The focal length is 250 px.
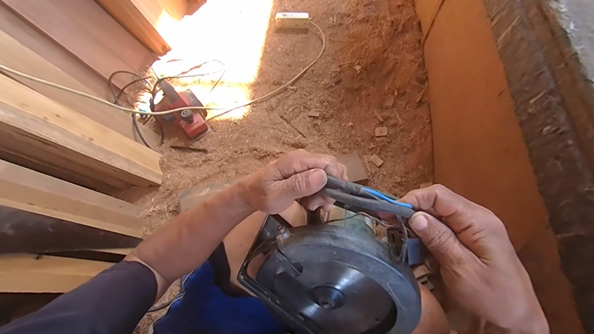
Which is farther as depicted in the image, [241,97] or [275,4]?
[275,4]

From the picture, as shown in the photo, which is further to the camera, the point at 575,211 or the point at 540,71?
the point at 540,71

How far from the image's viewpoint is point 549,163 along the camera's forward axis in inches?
11.01

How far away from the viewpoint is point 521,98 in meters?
0.325

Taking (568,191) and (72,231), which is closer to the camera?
(568,191)

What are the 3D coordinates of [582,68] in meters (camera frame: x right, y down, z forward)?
(0.292, -0.100, 0.257)

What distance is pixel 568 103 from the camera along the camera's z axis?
0.887 feet

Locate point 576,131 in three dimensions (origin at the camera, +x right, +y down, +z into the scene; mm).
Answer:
(287, -37, 259)

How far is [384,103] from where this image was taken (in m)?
1.006

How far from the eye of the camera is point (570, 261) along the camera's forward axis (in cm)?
24.8

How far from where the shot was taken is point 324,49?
3.893 ft

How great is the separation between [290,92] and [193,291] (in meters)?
0.821

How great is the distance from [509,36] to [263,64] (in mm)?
935

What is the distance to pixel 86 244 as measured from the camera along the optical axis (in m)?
0.617

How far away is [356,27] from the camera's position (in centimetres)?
126.9

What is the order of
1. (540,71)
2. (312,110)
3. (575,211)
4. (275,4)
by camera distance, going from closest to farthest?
(575,211) < (540,71) < (312,110) < (275,4)

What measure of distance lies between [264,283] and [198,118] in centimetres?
76.3

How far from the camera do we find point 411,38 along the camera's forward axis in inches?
44.72

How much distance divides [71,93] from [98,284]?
0.619 meters

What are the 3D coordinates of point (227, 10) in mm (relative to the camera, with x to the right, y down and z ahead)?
(-356, -810, 1299)

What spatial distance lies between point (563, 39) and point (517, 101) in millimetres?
75

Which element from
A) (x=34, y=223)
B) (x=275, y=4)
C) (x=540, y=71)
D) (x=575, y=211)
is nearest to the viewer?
(x=575, y=211)

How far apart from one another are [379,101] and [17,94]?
1.067 metres
